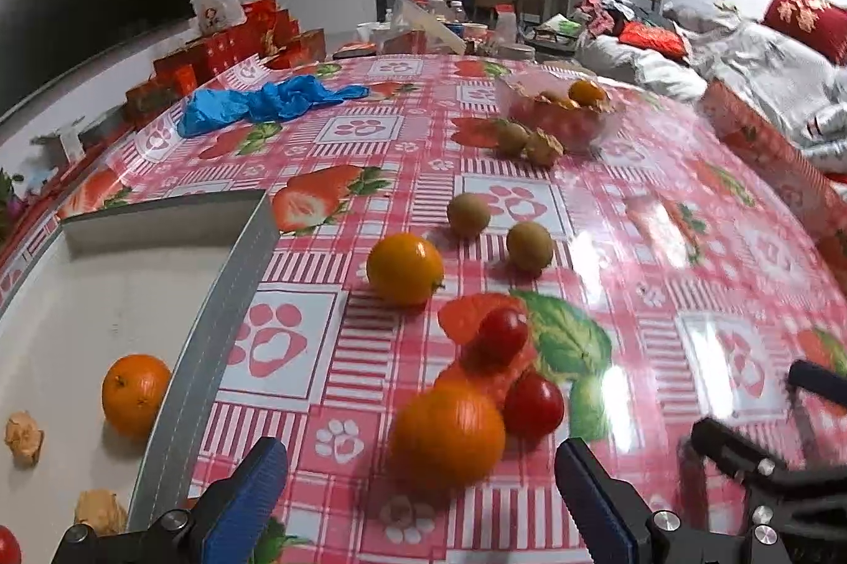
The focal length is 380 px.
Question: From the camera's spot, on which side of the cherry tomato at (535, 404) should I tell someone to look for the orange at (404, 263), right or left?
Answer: left

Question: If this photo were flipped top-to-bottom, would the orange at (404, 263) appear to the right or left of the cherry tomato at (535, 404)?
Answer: left

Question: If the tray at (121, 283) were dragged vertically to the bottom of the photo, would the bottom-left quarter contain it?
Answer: yes

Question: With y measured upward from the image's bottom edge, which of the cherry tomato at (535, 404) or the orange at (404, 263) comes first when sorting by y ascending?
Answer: the cherry tomato

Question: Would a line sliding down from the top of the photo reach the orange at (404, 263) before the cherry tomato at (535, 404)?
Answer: yes

